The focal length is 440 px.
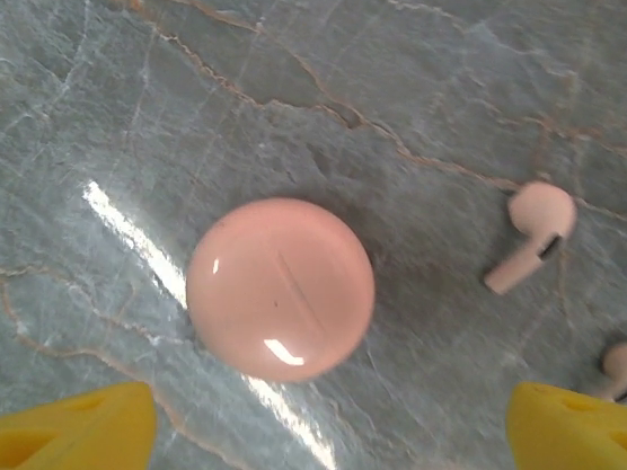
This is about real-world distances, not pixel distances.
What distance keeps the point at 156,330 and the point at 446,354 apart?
8.8 cm

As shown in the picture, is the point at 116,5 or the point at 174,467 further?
the point at 174,467

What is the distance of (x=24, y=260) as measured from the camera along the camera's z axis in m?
0.131

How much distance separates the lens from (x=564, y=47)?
116 mm

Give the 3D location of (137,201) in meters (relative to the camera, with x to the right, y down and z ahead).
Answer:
(-0.050, -0.010, 0.127)

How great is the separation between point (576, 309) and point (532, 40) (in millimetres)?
79

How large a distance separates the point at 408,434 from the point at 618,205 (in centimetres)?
9.3

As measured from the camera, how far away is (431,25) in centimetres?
11.7

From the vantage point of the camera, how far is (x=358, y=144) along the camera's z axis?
12.2 cm

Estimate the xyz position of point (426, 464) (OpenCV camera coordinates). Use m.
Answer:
(0.036, 0.074, 0.139)

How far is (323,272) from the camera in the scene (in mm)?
110

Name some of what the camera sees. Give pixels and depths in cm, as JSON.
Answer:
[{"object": "closed pink round charging case", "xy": [280, 287], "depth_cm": 11.1}]

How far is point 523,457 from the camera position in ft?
0.278

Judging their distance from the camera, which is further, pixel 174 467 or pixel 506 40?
pixel 174 467

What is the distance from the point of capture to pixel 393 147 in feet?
0.401

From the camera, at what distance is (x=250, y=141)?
123 millimetres

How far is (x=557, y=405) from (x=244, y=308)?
72mm
